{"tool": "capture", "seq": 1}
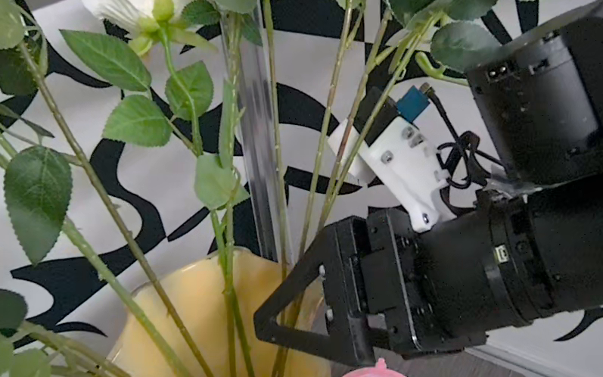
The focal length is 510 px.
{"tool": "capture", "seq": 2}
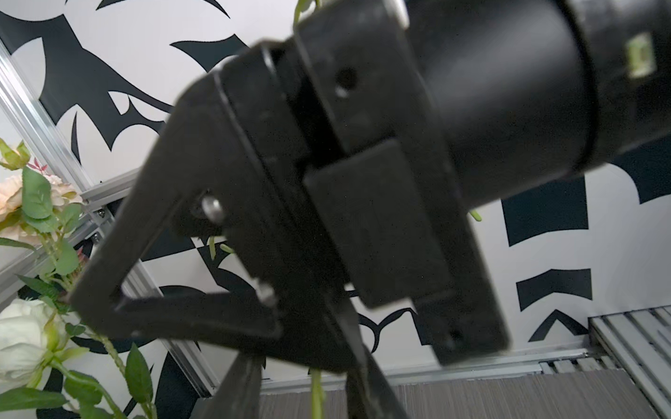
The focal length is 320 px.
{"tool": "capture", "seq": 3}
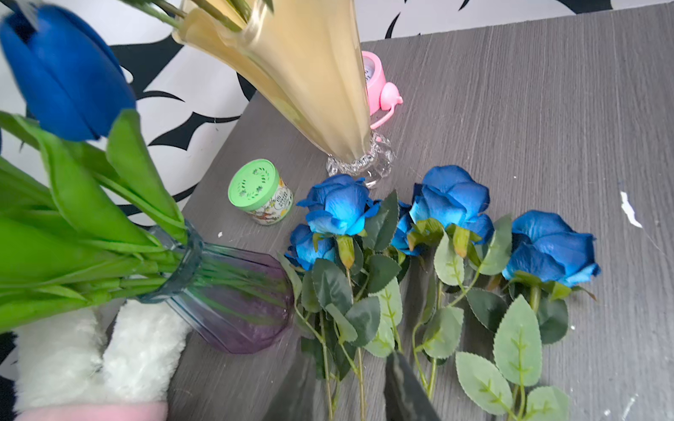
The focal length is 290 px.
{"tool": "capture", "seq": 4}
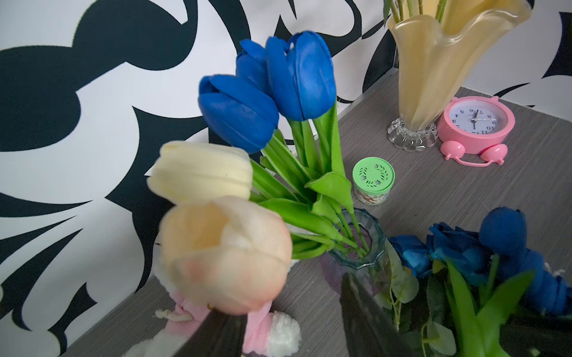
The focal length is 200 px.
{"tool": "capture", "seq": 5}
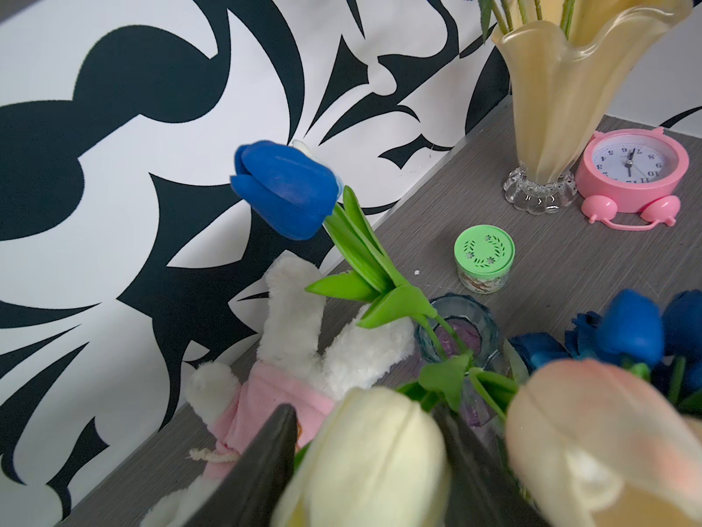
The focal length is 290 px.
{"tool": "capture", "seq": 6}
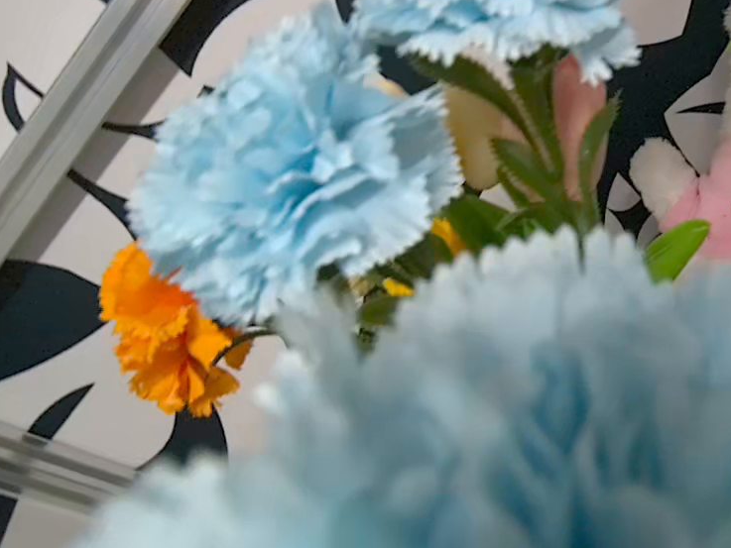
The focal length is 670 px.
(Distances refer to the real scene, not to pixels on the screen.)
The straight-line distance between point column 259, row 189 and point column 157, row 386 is 15.8 centimetres.
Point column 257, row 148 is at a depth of 15.3 centimetres.
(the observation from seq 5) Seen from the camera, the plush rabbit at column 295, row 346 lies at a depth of 32.0 centimetres.
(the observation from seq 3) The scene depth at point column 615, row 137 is 28.1 centimetres.
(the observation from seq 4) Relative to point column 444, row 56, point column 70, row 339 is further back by 10.9 centimetres.
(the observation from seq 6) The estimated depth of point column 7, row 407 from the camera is 64.5 centimetres.
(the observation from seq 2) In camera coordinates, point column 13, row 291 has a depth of 38.7 centimetres.
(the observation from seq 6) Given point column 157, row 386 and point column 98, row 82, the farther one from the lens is point column 98, row 82.
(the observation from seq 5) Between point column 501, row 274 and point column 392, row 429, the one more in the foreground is point column 392, row 429.
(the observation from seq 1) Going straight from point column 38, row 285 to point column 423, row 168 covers 35.6 centimetres.
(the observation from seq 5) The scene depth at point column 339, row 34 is 32.7 centimetres.
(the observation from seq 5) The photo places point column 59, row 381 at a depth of 32.9 centimetres.
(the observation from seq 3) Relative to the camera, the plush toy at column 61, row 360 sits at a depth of 27.2 centimetres.
